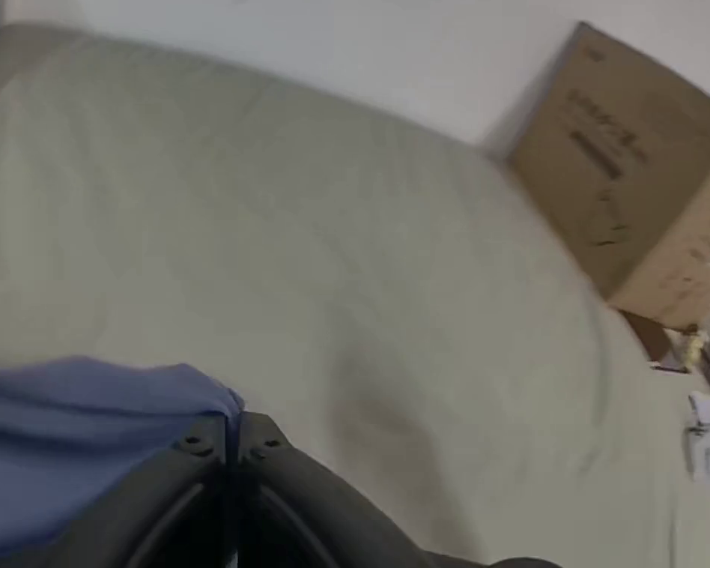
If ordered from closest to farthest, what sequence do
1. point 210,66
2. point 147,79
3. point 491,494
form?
point 491,494, point 147,79, point 210,66

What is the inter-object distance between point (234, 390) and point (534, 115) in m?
1.227

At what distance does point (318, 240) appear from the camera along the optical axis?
556mm

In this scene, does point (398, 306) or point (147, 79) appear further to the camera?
point (147, 79)

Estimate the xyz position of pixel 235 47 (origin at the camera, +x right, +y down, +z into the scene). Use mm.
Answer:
(-272, -586, 914)

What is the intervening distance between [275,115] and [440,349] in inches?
21.54

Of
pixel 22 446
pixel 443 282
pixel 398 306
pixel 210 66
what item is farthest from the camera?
pixel 210 66

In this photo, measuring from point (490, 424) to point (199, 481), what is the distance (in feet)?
1.490

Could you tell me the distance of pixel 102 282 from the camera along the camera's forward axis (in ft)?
1.173

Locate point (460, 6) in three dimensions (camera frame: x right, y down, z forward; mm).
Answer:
(317, -690, 940)

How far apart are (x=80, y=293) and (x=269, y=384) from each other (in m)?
0.197

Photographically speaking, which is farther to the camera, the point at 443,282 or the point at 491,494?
the point at 443,282

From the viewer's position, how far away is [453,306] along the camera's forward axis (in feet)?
1.944

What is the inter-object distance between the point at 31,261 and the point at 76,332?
9.7 cm

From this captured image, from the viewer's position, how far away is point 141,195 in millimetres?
460

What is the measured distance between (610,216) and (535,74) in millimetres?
496

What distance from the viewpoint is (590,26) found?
0.980 m

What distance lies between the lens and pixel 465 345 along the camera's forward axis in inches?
21.57

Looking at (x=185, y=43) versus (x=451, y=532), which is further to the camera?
(x=185, y=43)

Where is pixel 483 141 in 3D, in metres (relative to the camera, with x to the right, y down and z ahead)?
(0.415, -0.423, 1.257)

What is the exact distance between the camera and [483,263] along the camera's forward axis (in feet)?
2.367

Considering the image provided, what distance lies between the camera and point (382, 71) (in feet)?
3.412

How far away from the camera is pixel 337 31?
3.080 feet
